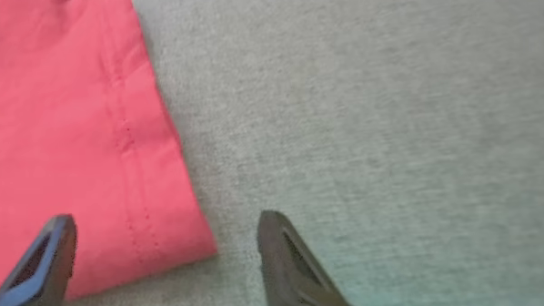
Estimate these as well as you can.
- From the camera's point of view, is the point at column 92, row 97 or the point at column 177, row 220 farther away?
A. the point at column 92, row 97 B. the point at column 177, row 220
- A.
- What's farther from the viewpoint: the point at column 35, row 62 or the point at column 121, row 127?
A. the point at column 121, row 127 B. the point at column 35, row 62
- B.
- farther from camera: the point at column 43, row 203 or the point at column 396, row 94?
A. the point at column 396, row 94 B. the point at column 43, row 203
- A.
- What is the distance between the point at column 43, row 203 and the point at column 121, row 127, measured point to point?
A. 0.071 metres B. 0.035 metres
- B.
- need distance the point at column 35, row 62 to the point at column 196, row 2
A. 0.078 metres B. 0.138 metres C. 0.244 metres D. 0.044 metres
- A.
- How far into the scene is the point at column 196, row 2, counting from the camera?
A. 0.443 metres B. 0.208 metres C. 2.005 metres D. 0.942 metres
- B.
